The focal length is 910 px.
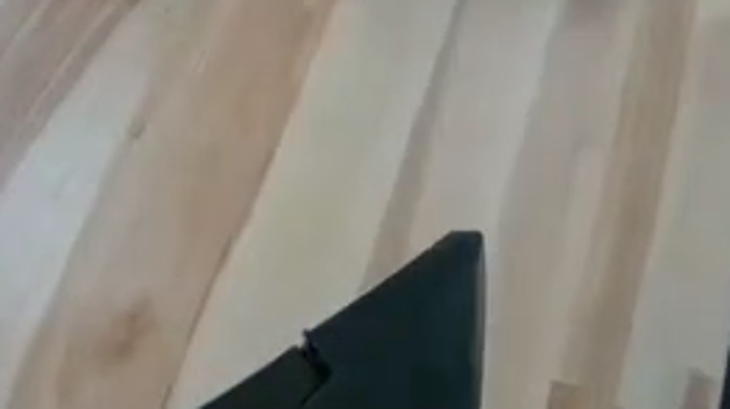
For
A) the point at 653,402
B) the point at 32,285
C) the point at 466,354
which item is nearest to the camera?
the point at 466,354

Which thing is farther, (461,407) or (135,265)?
(135,265)

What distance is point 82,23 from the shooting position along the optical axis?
0.276 metres

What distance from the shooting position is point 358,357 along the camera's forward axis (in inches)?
2.97

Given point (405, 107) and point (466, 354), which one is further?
point (405, 107)

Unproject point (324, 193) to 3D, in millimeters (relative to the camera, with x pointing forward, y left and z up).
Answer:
(308, 12, 4)

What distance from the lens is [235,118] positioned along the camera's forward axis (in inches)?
11.62

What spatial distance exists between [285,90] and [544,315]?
13.1 centimetres

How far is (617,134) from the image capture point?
37.5 cm

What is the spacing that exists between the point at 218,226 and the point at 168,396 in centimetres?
5.0

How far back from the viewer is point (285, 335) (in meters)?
0.298

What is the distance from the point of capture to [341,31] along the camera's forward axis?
0.315m

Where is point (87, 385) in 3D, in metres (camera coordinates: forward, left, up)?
(0.270, 0.073, -0.048)

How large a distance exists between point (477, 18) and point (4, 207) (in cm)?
17.4

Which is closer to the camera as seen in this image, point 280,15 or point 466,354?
point 466,354

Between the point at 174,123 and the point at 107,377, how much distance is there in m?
0.074

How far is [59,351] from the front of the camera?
26.7cm

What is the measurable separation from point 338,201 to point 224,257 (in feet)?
0.138

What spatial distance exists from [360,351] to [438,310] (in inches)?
0.42

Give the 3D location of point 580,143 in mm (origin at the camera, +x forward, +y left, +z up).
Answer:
(365, -89, 25)

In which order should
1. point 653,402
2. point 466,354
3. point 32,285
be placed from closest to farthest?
point 466,354
point 32,285
point 653,402

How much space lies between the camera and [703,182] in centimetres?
39.8

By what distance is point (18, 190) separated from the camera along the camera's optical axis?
0.265m
